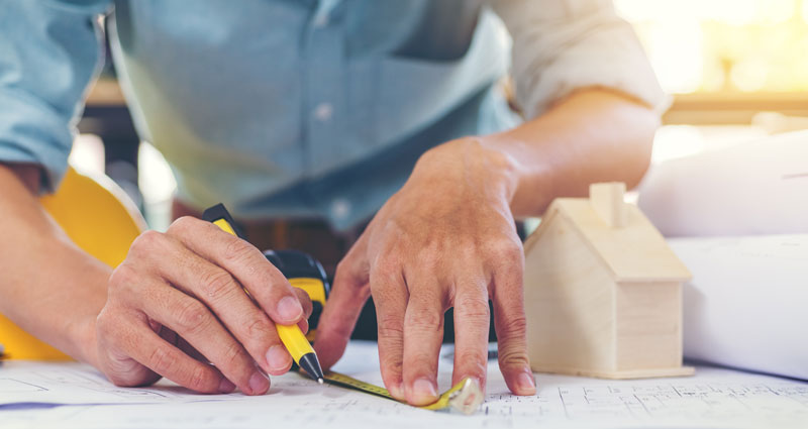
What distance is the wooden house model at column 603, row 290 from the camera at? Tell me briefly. Roughly 0.594 m from the viewpoint.
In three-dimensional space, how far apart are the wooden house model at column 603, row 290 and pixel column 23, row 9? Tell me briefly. Looks like 0.512 m.
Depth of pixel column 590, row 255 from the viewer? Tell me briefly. Roughly 0.604 m.
